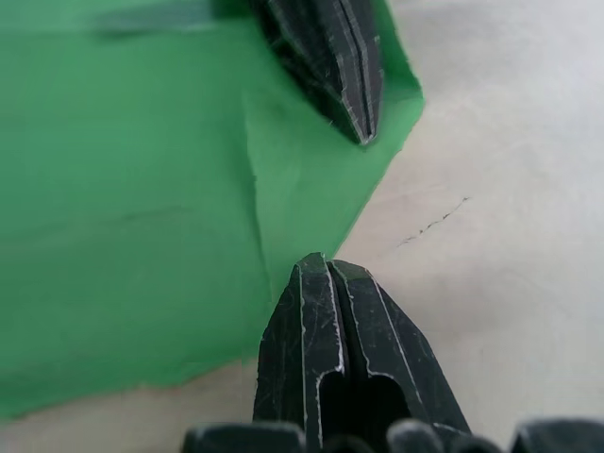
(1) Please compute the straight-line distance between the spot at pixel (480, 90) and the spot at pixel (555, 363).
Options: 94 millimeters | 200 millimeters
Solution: 94 millimeters
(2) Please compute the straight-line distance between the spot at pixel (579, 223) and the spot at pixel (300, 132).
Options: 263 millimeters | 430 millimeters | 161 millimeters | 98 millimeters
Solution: 98 millimeters
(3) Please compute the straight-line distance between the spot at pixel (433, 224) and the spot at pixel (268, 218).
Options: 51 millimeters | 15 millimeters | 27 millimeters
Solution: 51 millimeters
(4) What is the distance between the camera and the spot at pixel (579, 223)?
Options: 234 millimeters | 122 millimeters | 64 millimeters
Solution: 122 millimeters
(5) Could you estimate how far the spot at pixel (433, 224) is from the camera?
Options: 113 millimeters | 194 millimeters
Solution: 113 millimeters
